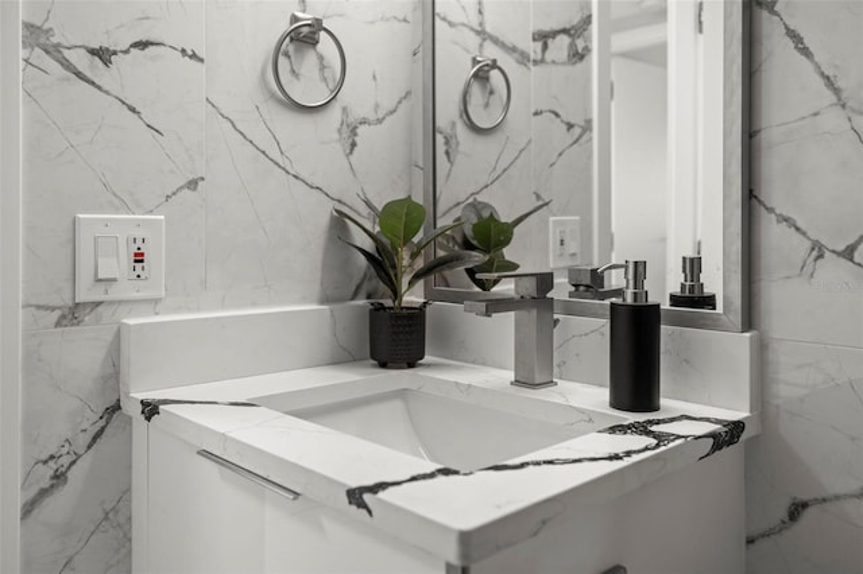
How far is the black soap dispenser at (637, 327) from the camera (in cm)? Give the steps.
Edges: (634, 260), (634, 413)
True span ≈ 21.1 cm
Span in pixels = 413 − 260 = 153 px
Focal length ≈ 730 px
Distance from the camera = focal length × true span ÷ span in pixels = 730 × 21.1 ÷ 153 = 100.7 cm
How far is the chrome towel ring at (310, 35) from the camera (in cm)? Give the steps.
Edges: (304, 13), (304, 109)
True span ≈ 17.6 cm
Span in pixels = 109 − 13 = 96 px
Distance from the camera = focal length × true span ÷ span in pixels = 730 × 17.6 ÷ 96 = 133.8 cm
